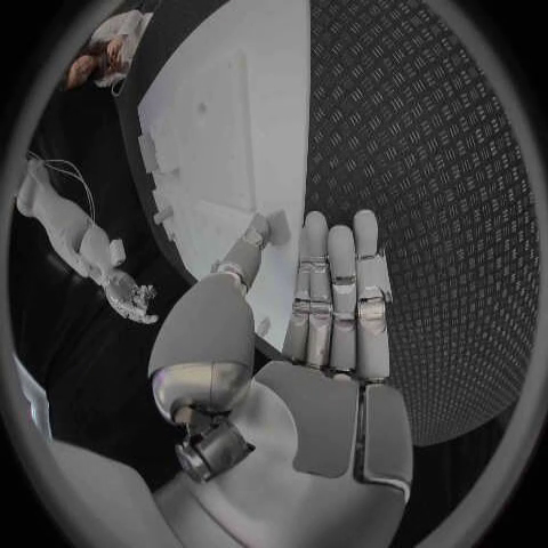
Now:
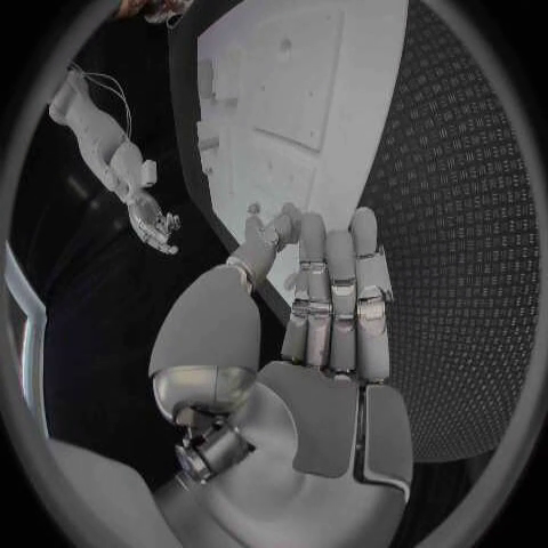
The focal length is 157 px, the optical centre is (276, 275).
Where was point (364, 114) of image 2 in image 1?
[285, 161]
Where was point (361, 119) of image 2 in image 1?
[283, 166]
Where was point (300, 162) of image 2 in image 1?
[241, 224]
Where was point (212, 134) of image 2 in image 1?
[167, 203]
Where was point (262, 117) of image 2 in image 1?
[200, 186]
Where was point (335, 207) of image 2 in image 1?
[281, 257]
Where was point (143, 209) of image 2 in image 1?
[118, 287]
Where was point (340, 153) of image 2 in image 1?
[273, 206]
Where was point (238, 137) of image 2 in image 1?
[187, 205]
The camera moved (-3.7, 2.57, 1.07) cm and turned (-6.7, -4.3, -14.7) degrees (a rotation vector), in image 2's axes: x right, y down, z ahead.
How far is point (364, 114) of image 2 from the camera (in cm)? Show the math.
Match in image 1: (285, 161)
Lens distortion: too large to triangulate
Depth by eye ~ 8.9 cm
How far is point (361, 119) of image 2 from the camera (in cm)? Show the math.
Match in image 1: (283, 166)
Lens distortion: too large to triangulate
Depth by eye ~ 9.3 cm
